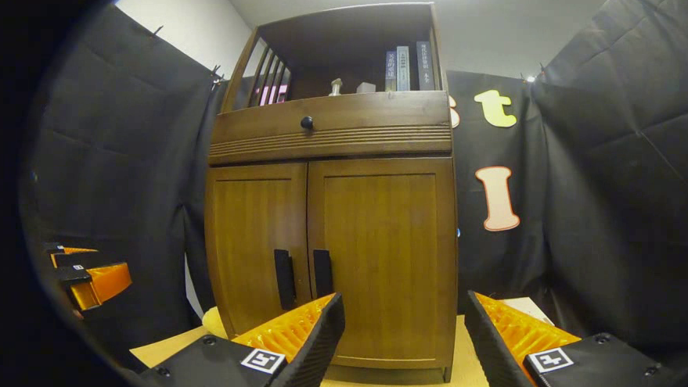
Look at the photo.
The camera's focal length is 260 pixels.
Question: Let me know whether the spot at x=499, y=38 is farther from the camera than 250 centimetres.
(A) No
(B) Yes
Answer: A

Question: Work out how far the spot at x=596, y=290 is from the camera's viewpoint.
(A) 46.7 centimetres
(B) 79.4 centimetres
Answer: A

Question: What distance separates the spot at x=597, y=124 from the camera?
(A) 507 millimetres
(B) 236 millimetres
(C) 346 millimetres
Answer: A

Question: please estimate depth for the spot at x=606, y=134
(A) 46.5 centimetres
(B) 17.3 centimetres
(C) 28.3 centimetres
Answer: A

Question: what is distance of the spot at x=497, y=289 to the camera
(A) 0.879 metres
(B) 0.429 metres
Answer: A

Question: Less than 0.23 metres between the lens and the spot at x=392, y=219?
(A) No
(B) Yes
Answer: A

